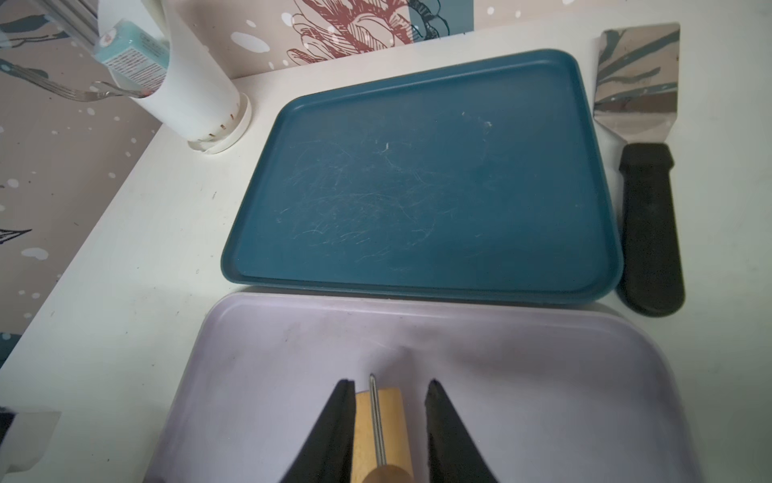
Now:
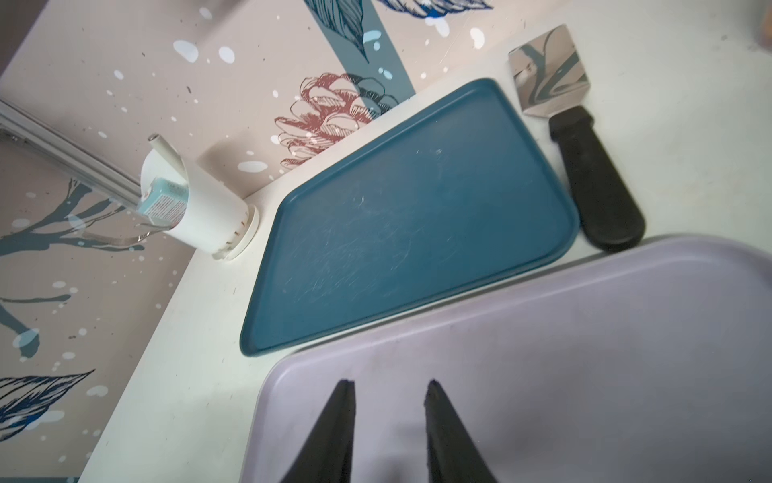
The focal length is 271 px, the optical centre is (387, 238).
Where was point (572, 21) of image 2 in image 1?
[684, 19]
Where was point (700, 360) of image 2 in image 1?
[682, 441]
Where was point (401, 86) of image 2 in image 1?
[460, 12]
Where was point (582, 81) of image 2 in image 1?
[671, 112]
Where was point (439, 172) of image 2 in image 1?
[483, 150]
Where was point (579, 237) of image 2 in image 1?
[614, 288]
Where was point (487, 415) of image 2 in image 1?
[477, 424]
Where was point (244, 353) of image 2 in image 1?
[225, 274]
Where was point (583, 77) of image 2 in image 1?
[673, 107]
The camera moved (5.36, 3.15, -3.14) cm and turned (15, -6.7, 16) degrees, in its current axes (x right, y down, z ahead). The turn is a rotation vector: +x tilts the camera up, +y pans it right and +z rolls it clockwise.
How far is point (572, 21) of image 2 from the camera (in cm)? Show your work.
Match in image 1: (684, 19)
Lens distortion: small, but non-square pixels can throw off triangulation
Estimated depth ≈ 33.5 cm
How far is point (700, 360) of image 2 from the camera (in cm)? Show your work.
Match in image 1: (682, 441)
Lens distortion: small, but non-square pixels can throw off triangulation
Estimated depth ≈ 13.8 cm
